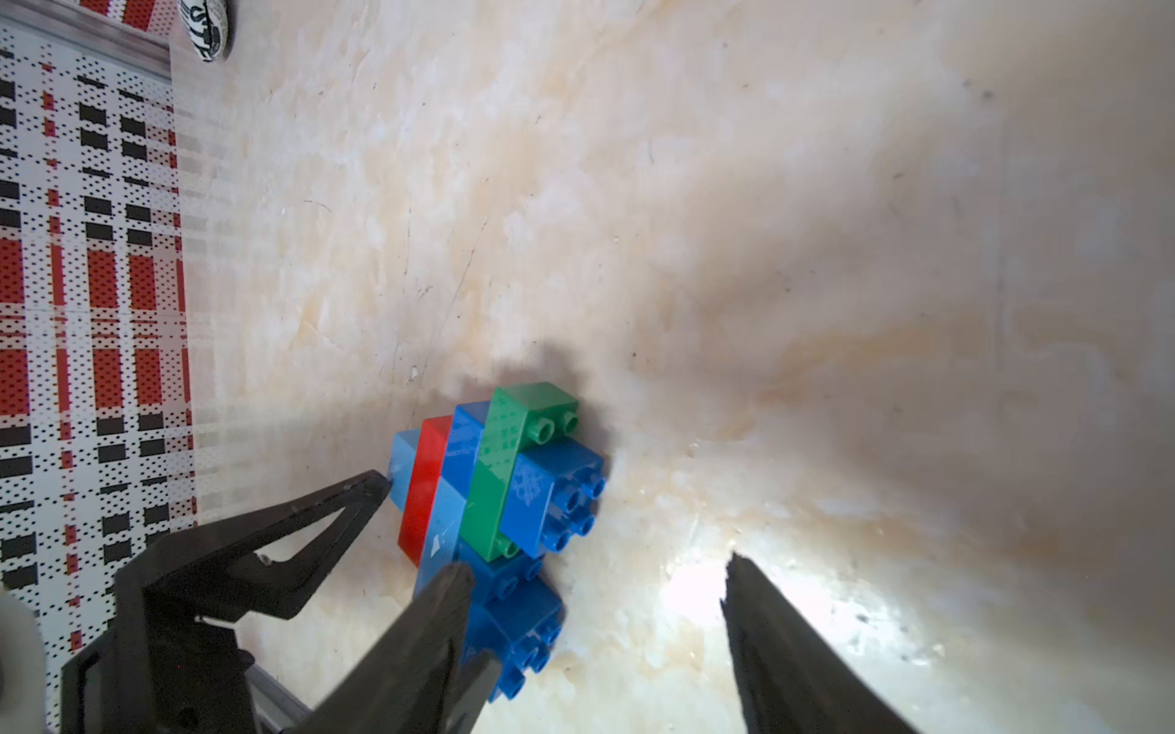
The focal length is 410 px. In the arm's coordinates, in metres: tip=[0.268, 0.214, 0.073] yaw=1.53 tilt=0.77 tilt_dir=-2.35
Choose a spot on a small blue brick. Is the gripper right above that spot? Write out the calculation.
Small blue brick: pixel (471, 414)
Going straight down, the gripper lands at: (698, 517)
Offset right in the picture ~ -0.086 m
Offset up in the picture ~ 0.031 m
Picture right, in the arm's axes = (cos(yaw), sin(yaw)) = (cos(1.53), sin(1.53)) = (0.041, 0.999)
Picture up, in the arm's axes = (-sin(yaw), cos(yaw)) = (-0.999, 0.041)
Move = offset right * picture right + offset up * picture up = -0.086 * (0.041, 0.999) + 0.031 * (-0.999, 0.041) = (-0.034, -0.085) m
New position = tip + move = (0.268, 0.214) + (-0.034, -0.085) = (0.234, 0.129) m
Distance to move = sqrt((-0.034)**2 + (-0.085)**2) = 0.092 m
Lined up (within 0.02 m)? 0.092 >= 0.02, so no
